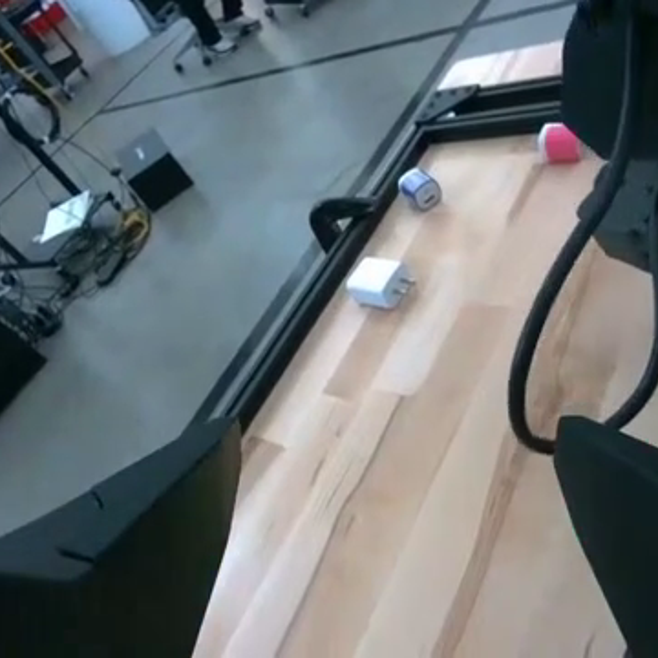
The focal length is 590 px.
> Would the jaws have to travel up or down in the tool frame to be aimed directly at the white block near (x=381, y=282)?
Down.
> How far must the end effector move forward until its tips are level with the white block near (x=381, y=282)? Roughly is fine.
41 centimetres.
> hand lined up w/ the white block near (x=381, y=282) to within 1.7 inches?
No.
